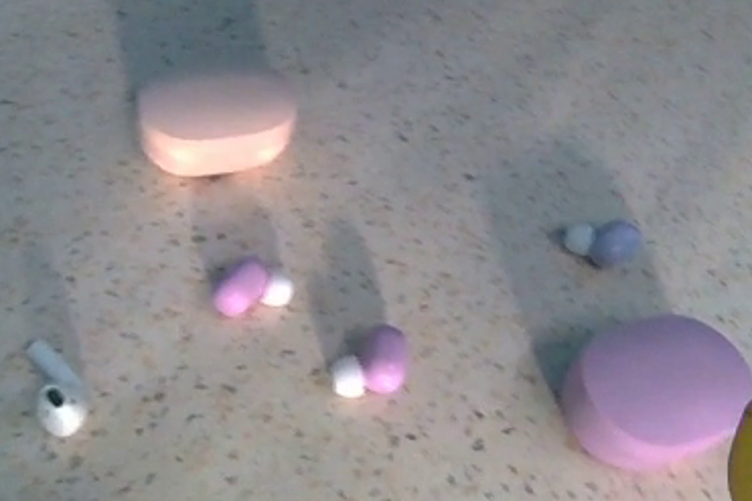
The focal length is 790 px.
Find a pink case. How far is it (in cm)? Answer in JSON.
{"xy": [657, 392], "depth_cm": 23.5}
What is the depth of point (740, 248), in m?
0.316
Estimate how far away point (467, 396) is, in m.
0.252
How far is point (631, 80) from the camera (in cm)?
38.0
